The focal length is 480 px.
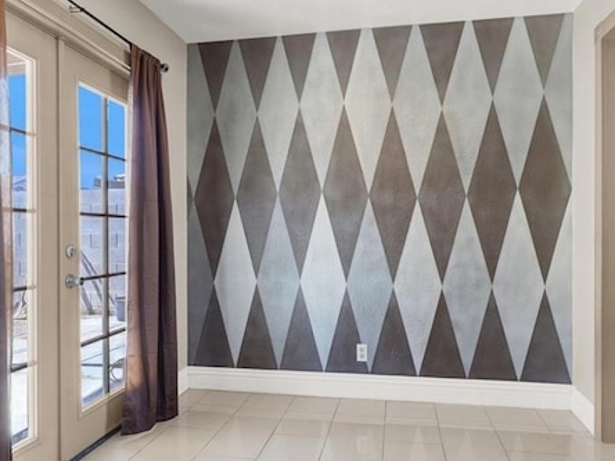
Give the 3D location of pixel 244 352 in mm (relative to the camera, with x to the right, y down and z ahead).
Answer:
(-478, 929, 3613)

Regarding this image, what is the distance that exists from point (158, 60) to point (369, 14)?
1.43 m

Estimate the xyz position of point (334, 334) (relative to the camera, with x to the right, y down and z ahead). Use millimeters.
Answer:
(199, 766, 3496)

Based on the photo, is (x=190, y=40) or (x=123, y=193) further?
(x=190, y=40)

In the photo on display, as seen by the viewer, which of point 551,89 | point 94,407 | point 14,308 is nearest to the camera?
point 14,308

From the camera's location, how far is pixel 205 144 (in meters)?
3.68

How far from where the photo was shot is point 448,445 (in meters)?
2.67

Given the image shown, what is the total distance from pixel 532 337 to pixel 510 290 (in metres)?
0.35

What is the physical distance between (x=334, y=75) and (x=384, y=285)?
1.57 m

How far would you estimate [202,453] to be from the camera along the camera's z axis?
2.56 m

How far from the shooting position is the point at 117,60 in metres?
2.75

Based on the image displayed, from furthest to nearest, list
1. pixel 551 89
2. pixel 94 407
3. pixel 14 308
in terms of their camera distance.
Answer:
pixel 551 89, pixel 94 407, pixel 14 308

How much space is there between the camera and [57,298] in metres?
2.34

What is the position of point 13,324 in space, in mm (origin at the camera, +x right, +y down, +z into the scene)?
(-1261, 405, 2041)

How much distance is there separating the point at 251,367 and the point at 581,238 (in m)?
2.46

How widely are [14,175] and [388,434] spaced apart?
2.40 meters

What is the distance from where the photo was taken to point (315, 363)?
3.52 meters

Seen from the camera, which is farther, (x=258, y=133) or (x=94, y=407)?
(x=258, y=133)

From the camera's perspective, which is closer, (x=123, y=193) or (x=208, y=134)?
(x=123, y=193)

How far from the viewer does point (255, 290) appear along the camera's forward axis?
360 centimetres

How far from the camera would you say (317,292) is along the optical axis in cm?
352

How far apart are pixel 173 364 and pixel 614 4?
130 inches

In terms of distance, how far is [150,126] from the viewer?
286cm
